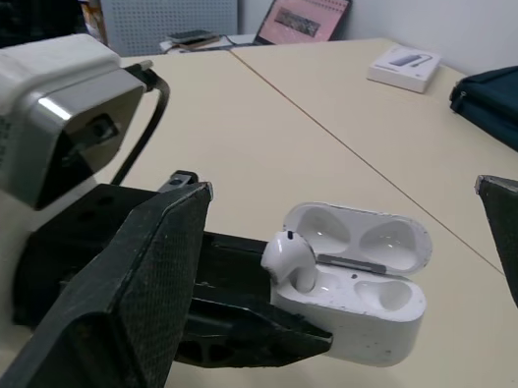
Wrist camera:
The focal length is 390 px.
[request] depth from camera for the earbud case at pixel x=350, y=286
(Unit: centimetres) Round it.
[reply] Approximately 12 cm.
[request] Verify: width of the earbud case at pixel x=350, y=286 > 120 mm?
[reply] No.
